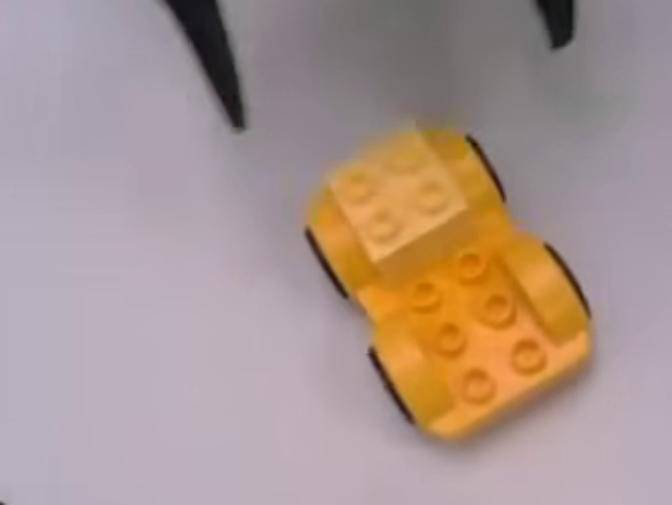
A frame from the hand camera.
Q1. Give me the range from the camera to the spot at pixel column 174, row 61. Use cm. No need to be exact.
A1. 34 cm.

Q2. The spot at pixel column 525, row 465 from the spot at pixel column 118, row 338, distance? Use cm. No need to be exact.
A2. 15 cm.

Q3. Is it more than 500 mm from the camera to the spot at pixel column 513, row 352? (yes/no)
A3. No.

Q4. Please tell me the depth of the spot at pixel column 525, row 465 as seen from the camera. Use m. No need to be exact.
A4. 0.22 m.

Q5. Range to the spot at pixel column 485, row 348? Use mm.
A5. 218 mm.

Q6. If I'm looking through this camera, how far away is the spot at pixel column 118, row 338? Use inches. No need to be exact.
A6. 11 in.

